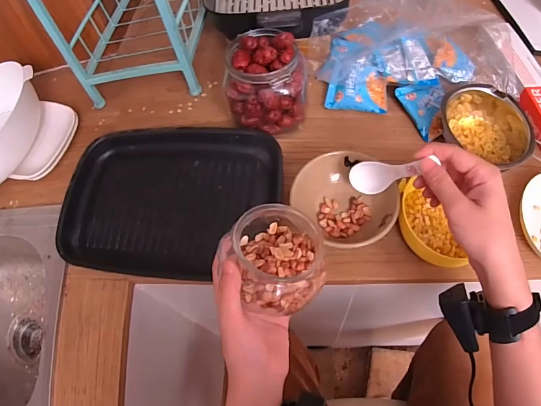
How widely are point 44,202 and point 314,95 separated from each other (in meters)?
0.468

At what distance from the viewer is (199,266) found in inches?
19.83

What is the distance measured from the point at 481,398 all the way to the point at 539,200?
0.297 metres

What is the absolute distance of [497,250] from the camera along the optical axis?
0.303m

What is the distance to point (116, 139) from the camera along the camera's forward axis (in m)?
0.596

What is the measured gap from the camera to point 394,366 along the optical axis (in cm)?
109.0

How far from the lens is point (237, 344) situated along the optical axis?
1.150ft

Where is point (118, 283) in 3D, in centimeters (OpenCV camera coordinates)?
(-20.9, 10.6, 51.1)

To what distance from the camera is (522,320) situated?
0.979 feet

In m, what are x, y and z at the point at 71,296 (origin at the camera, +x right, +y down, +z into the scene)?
(-0.287, 0.127, 0.508)

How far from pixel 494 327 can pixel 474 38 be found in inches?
18.80

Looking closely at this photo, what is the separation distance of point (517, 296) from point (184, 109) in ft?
1.785

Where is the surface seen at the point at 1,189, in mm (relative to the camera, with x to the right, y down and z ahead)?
(-498, -38, 617)

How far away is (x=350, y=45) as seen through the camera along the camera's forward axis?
0.616 metres

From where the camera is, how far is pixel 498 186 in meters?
0.314

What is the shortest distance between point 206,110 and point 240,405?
17.62 inches

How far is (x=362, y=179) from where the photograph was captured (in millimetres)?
459
